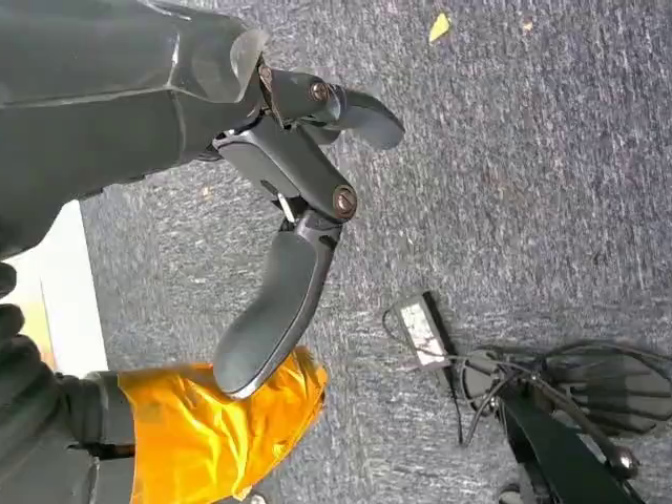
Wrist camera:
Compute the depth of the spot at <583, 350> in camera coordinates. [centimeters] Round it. 54 centimeters
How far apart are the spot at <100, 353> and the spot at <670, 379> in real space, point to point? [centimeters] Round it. 128 centimeters
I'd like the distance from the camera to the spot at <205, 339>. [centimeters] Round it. 99 centimeters
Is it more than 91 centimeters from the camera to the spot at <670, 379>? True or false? false
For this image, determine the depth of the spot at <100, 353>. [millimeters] 1241 millimeters
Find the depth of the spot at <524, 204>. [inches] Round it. 23 inches
